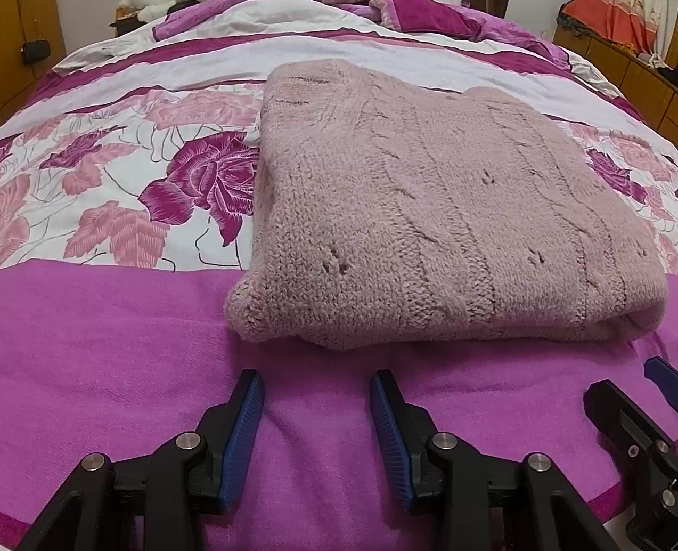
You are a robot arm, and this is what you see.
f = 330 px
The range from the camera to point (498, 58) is 21.6 inches.
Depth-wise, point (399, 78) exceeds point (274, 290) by 9.9 inches.
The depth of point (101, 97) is 11.4 inches.
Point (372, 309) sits 3.7 inches from the camera.
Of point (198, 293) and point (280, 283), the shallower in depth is point (280, 283).
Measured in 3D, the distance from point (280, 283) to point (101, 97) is 16.4 inches.
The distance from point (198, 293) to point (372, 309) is 3.0 inches.
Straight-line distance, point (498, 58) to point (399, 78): 16.9 inches.
